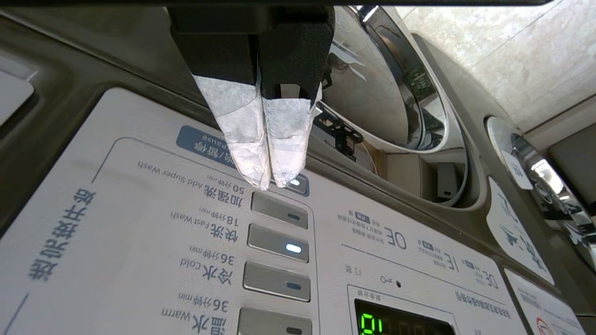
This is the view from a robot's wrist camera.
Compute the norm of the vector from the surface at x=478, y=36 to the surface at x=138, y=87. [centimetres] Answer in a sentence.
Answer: The distance of the surface at x=478, y=36 from the surface at x=138, y=87 is about 120.7 centimeters.
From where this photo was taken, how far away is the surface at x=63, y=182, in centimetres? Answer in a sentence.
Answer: In this image, the depth of the surface at x=63, y=182 is roughly 9.1 centimeters.
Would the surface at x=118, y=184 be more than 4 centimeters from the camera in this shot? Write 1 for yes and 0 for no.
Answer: 1
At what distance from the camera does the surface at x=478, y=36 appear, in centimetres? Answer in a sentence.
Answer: The surface at x=478, y=36 appears at a camera distance of 102.1 centimeters.
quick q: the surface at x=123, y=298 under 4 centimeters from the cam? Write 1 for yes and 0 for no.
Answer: 0
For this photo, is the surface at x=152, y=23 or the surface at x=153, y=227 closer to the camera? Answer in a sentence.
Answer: Comparing the surface at x=152, y=23 with the surface at x=153, y=227, the nearer to the camera is the surface at x=153, y=227.
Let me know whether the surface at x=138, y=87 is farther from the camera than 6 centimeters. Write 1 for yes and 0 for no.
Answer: 1
